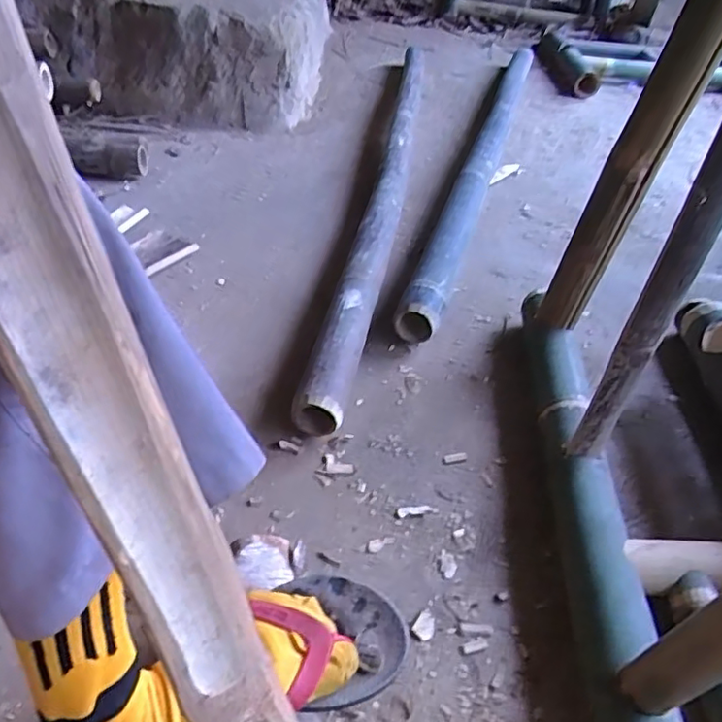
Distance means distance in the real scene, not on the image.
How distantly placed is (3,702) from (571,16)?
1.763 meters

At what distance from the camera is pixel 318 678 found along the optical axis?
426 mm

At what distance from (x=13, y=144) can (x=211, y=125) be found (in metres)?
1.352

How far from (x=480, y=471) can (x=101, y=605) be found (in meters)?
0.441

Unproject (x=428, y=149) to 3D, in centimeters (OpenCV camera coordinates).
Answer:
(15.4, -48.1, 138.1)

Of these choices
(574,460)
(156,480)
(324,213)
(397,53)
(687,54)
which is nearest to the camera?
(156,480)

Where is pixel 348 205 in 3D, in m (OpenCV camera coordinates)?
(-0.021, -0.276, 1.073)

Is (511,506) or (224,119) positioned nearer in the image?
(511,506)

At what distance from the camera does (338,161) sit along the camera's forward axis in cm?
124.4

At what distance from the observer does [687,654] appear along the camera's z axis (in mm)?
398

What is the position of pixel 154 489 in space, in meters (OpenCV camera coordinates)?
(-0.074, 0.046, 0.217)

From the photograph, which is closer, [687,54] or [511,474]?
[687,54]

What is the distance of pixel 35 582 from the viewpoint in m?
0.303

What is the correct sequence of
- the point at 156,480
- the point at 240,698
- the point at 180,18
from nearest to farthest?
the point at 156,480 → the point at 240,698 → the point at 180,18

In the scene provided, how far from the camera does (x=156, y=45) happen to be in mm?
1362

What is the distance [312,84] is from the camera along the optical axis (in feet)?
5.090

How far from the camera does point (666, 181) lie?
1.130 metres

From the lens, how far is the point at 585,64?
4.752ft

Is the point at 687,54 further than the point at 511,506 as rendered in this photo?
No

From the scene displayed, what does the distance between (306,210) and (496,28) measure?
3.300 ft

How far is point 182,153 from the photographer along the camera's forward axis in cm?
130.5

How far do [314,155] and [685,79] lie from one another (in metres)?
0.897

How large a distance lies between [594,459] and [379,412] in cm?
24.8
